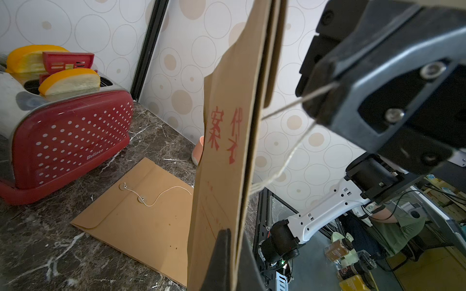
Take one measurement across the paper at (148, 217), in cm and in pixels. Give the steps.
Actual size ≈ 23.1 cm
Endpoints: (128, 255), (172, 175)
Apparent size = √((172 - 128)² + (255 - 175)²) = 91 px
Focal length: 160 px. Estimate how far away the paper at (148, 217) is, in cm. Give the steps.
Distance from the camera = focal length × actual size / apparent size = 160 × 23.1 / 91 = 40.6 cm
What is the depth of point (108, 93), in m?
0.36
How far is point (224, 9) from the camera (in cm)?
57.7
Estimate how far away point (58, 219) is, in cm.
31.8
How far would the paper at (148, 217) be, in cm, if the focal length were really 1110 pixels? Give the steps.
Distance from the camera = focal length × actual size / apparent size = 1110 × 23.1 / 91 = 281.8 cm
